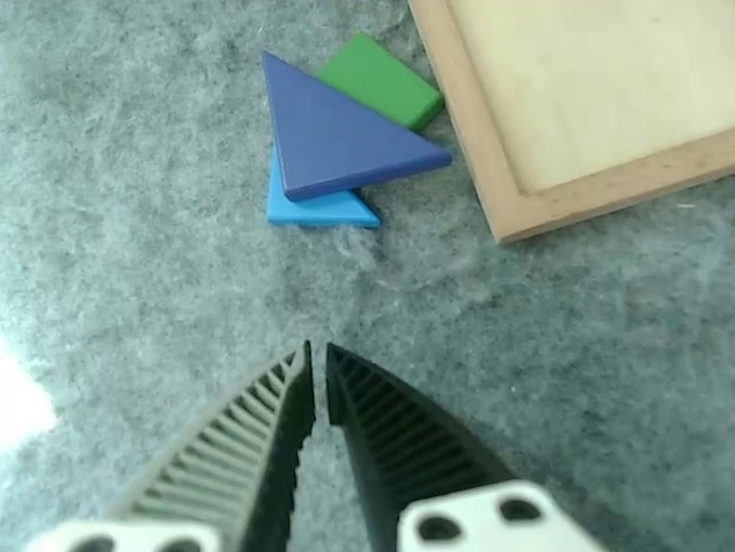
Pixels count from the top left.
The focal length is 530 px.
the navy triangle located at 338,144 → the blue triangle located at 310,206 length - 19 millimeters
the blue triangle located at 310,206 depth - 147 millimeters
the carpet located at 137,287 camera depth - 164 millimeters
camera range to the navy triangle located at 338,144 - 141 millimeters
